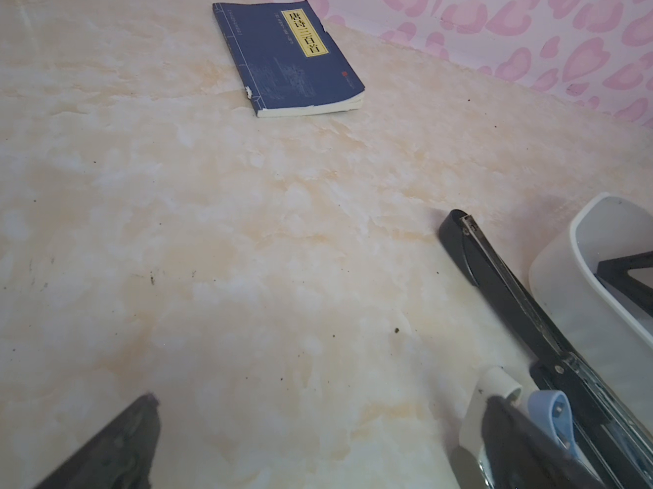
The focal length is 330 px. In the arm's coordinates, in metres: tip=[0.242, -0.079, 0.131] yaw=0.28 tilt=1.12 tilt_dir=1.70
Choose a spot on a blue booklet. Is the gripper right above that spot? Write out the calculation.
Blue booklet: pixel (298, 76)
Going straight down, the gripper lands at: (248, 452)
Error right in the image ≈ 0.015 m
Error up in the image ≈ 0.339 m
Image right, in the arm's axes = (cos(yaw), sin(yaw)) = (cos(0.28), sin(0.28)) = (0.961, 0.276)
Image up, in the arm's axes = (-sin(yaw), cos(yaw)) = (-0.276, 0.961)
Move = error right × image right + error up × image up = 0.015 × (0.961, 0.276) + 0.339 × (-0.276, 0.961) = (-0.079, 0.330) m
New position = tip + move = (0.242, -0.079) + (-0.079, 0.330) = (0.163, 0.251) m
Distance to move = √((-0.079)² + 0.330²) = 0.339 m
Lined up (within 0.02 m)? 0.339 ≥ 0.02, so no
